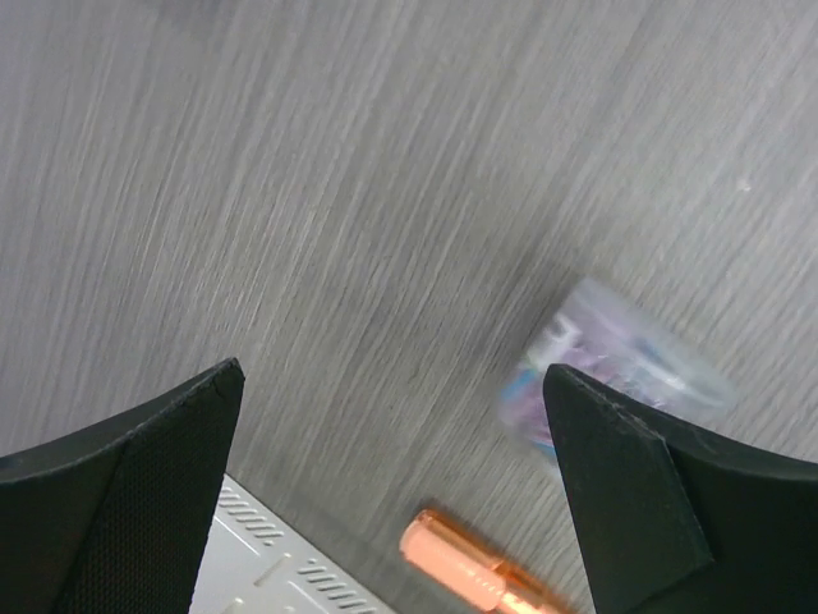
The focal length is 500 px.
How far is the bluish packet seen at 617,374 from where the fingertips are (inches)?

The bluish packet seen at 617,374 is 3.9 inches away.

